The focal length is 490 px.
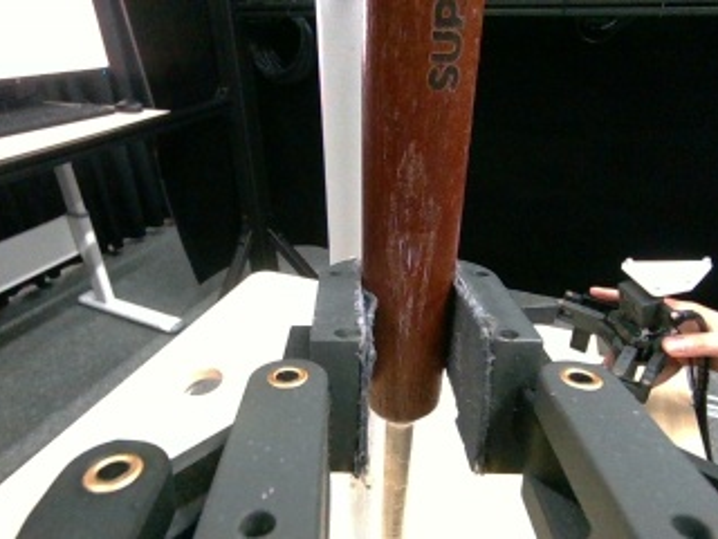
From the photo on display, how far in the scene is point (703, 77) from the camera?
3.330ft

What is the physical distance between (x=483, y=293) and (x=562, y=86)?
121.4cm

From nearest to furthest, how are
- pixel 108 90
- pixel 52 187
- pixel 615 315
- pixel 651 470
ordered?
pixel 651 470
pixel 615 315
pixel 52 187
pixel 108 90

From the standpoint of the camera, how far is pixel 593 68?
108.8 centimetres

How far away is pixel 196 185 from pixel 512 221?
41.18 inches

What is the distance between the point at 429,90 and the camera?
0.244 feet

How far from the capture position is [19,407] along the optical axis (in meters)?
1.589

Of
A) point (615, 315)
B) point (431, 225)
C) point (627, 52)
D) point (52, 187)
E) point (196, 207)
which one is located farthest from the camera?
point (52, 187)

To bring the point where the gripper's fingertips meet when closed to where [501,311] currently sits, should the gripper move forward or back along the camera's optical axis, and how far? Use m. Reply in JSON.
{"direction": "back", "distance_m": 0.029}

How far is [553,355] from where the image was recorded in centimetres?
57.3

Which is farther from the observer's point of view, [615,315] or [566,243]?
[566,243]

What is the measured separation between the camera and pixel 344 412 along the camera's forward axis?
77mm

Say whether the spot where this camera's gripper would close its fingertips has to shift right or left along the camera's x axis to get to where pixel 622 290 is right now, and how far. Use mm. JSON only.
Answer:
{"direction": "right", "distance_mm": 239}

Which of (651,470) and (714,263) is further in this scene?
(714,263)

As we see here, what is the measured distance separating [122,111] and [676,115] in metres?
1.577

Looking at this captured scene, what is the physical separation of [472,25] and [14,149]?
4.758ft

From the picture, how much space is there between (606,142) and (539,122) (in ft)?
0.531

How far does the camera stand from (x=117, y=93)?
2306 mm

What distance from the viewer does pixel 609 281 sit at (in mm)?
1282

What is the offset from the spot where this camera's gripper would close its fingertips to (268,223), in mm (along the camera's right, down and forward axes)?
(-332, -169, 1610)

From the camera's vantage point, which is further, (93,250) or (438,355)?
(93,250)

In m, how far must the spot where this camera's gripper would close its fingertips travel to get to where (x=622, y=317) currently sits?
0.422

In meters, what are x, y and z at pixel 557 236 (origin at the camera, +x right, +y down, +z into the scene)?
(0.527, -0.086, 1.286)

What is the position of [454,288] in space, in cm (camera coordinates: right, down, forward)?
(1.8, 0.4, 9.3)

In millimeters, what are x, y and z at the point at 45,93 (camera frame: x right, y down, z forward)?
(-1338, -754, 2059)

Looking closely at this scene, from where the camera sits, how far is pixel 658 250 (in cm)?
119.6

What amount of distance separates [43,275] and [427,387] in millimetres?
2646
